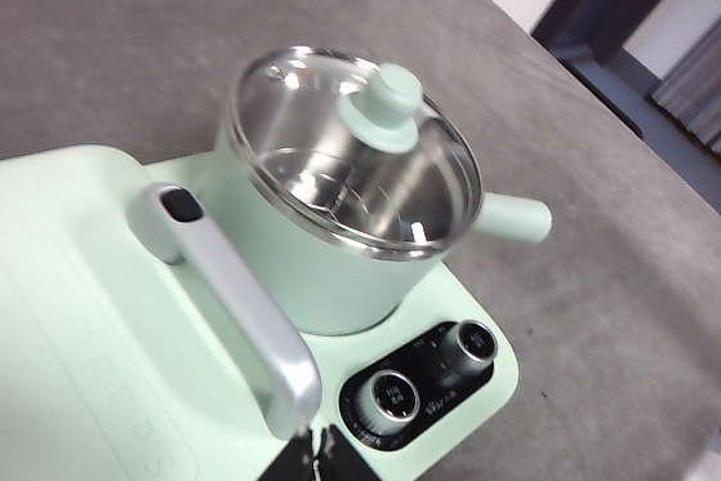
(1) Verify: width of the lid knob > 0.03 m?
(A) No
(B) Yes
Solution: B
